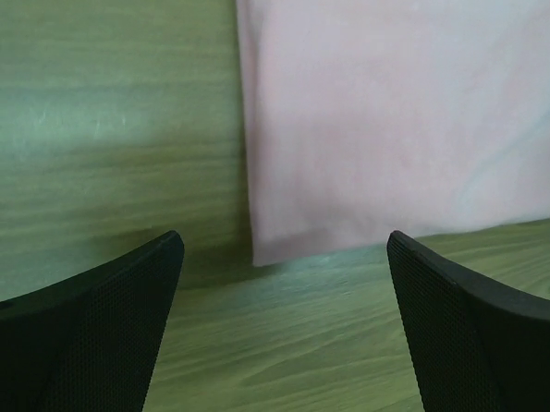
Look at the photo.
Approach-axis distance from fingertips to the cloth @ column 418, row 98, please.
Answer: about 8.5 centimeters
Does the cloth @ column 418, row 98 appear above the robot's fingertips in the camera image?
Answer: yes
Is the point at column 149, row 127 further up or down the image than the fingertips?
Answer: up
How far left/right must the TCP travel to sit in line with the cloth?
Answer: right 7.2 centimeters
